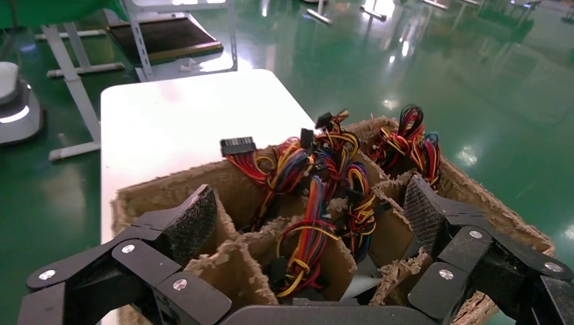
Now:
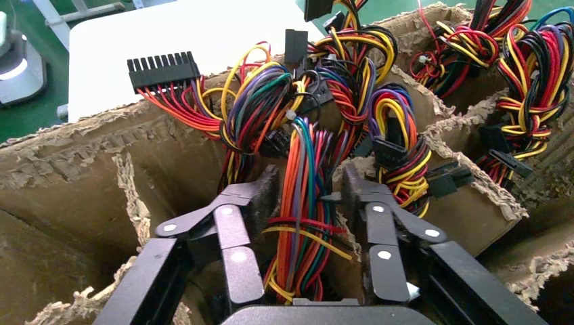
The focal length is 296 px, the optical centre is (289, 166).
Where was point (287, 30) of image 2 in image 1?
[302, 129]
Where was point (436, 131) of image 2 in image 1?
[379, 186]
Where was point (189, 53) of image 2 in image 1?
[251, 137]
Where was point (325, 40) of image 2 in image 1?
[322, 136]
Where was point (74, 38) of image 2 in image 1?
[107, 99]
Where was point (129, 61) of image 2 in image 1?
[223, 140]
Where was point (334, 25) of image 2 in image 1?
[326, 128]
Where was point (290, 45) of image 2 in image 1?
[304, 137]
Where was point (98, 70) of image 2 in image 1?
[126, 127]
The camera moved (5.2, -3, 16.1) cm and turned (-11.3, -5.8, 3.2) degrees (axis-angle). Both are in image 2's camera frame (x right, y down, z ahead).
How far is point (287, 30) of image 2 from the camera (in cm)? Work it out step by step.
Same point in image 1: (302, 129)
Lens distortion: small
Corrected for the turn = (302, 129) rotated by (11.3, 5.8, -3.2) degrees = (330, 65)
Disparity in x = 330 - 287 = 43 px
Pixels from centre = 330 - 289 = 41 px
Depth = (focal length * move right - pixels from centre * move ahead) / disparity = (296 * 5.2 - 41 * 16.1) / 43 = (1539.2 - 660.1) / 43 = 879.1 / 43 = 20.4 cm
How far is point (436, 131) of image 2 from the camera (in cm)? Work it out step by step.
Same point in image 1: (379, 186)
Lens distortion: small
Corrected for the turn = (379, 186) rotated by (11.3, 5.8, -3.2) degrees = (413, 121)
Disparity in x = 413 - 436 = -23 px
Pixels from centre = 413 - 289 = 124 px
Depth = (focal length * move right - pixels from centre * move ahead) / disparity = (296 * 5.2 - 124 * 16.1) / (-23) = (1539.2 - 1996.4) / (-23) = -457.2 / (-23) = 19.9 cm
